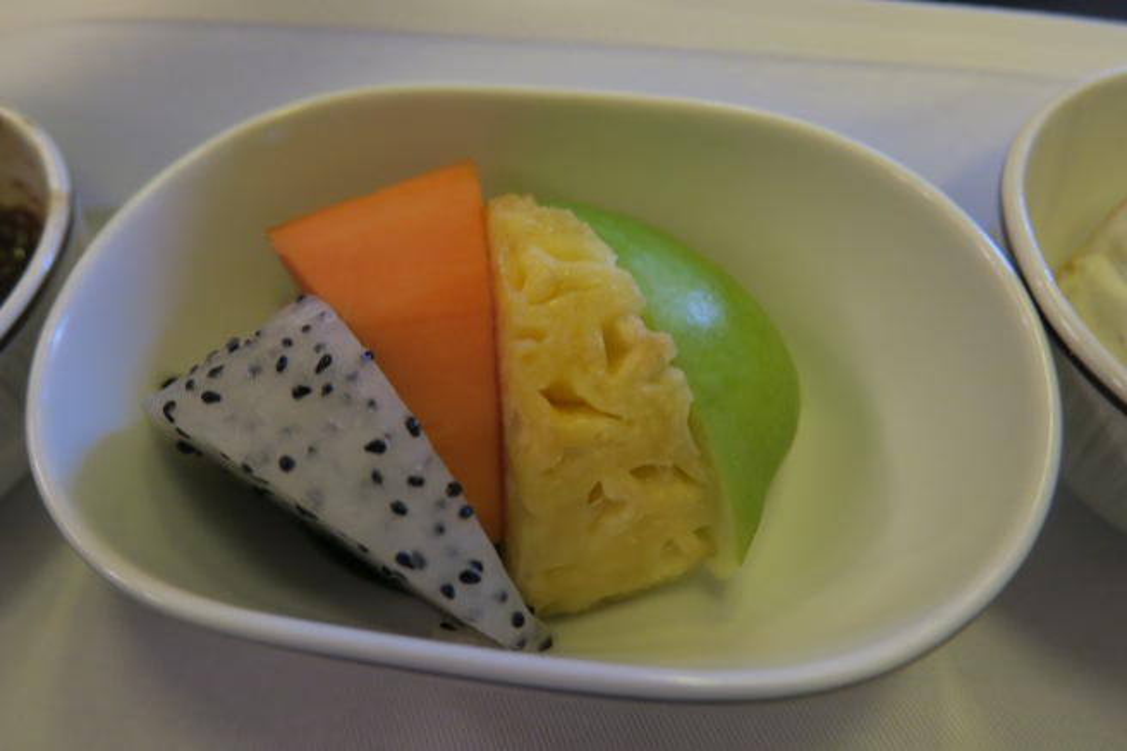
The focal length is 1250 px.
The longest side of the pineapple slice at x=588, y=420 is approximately 6.4 cm.
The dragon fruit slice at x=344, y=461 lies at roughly 18.3 cm from the camera.
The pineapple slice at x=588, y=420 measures 3.0 cm across.
